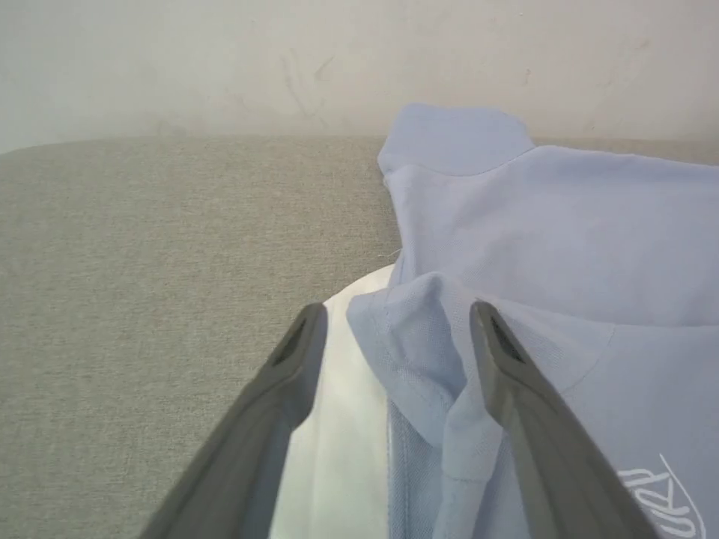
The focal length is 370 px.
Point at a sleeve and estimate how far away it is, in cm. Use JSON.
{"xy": [456, 141], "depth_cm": 32.2}
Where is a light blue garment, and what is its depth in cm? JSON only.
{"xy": [686, 281], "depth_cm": 25.7}
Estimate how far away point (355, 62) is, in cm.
40.1
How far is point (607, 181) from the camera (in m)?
0.320
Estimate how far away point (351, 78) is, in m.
0.416
